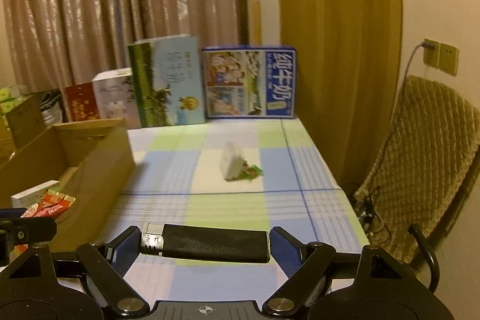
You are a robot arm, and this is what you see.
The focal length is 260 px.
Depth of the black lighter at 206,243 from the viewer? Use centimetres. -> 13.6 cm
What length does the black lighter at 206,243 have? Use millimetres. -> 71 mm
